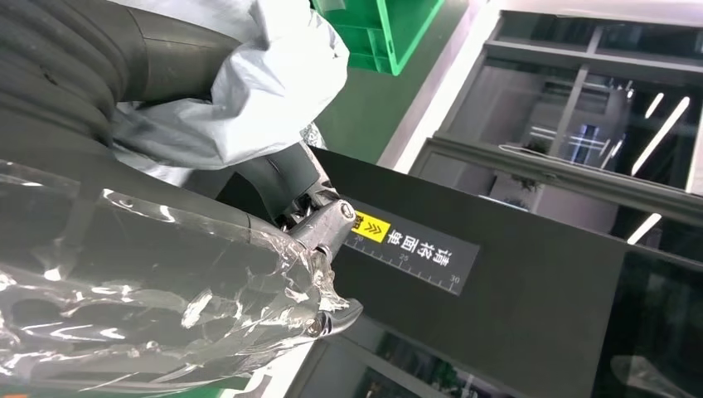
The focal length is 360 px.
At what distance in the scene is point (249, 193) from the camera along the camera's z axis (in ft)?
1.342
